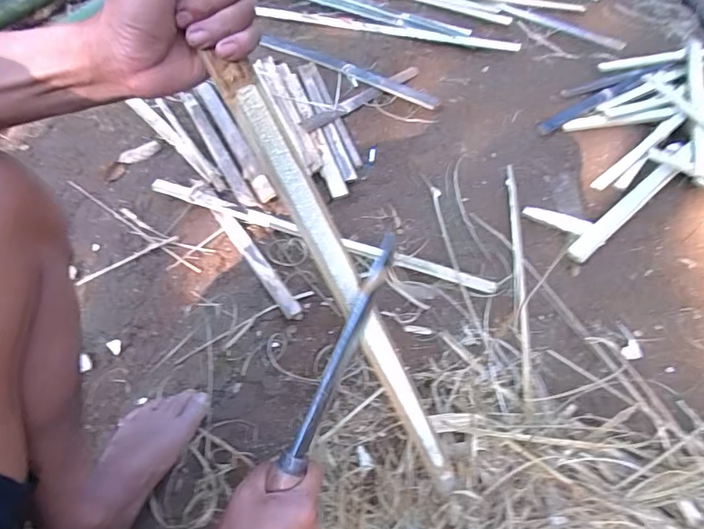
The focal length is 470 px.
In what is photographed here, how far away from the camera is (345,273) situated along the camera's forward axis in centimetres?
42.4

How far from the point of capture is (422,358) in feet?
2.340

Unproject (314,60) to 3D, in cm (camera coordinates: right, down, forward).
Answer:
(-9.4, -50.6, 115.9)

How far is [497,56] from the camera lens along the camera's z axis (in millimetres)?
1214

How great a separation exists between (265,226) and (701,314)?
77.1 cm

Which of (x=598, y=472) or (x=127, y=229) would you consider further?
(x=127, y=229)

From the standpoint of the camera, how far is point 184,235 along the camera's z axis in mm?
828

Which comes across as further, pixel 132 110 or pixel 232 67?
pixel 132 110

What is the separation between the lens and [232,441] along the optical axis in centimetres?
60.7

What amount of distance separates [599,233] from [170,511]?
32.34 inches

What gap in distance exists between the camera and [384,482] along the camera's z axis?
59.8 centimetres

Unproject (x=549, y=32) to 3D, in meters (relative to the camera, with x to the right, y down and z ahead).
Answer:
(0.561, -0.657, 1.323)

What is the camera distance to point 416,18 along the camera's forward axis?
1.278m

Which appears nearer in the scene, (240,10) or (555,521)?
(240,10)

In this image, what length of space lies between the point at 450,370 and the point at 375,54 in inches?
34.52

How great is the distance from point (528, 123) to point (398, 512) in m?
0.856

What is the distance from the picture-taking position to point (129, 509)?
20.57 inches

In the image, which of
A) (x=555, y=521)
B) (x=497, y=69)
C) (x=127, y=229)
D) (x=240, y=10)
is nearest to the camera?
(x=240, y=10)

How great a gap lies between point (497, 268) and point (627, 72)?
0.742 m

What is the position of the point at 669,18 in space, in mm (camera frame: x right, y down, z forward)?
(987, -764, 1448)

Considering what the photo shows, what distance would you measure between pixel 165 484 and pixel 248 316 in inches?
9.94

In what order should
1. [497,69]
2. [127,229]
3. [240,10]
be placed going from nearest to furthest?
[240,10] < [127,229] < [497,69]

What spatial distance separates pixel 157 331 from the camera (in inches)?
28.03
